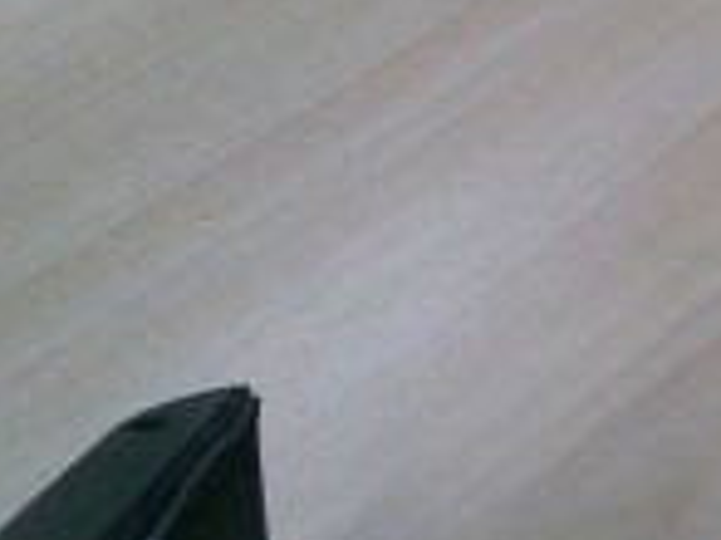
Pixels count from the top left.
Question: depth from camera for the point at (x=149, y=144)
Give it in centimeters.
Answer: 15.6 cm

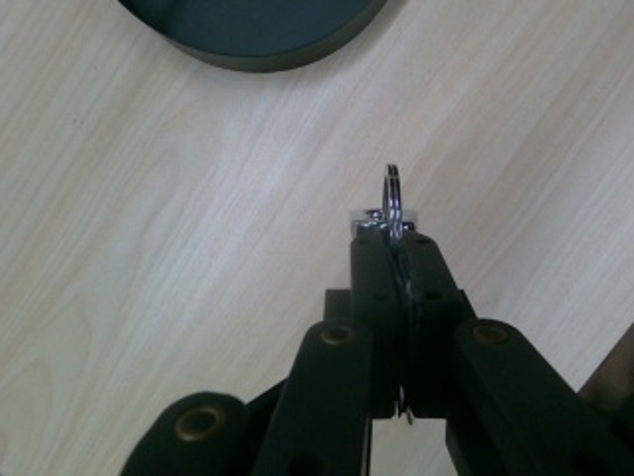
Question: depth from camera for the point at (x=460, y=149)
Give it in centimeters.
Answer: 21.5 cm

